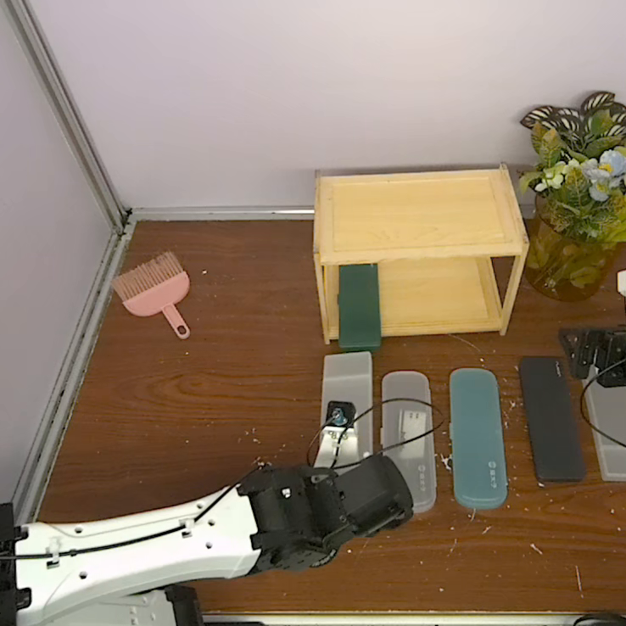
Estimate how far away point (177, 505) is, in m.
0.516
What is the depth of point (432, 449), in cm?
90.4
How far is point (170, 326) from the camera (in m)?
1.068
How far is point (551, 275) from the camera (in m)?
1.111
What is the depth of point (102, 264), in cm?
122.9
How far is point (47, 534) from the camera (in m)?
0.453
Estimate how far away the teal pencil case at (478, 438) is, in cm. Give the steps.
Endpoints: (474, 367), (483, 508)
Physical size ≈ 21.7 cm
Size in the image = √((483 - 474)² + (508 - 367)²) = 141 px
Focal length ≈ 610 px
Distance from the camera = focal length · physical size / size in the image = 610 · 21.7 / 141 = 93.9 cm
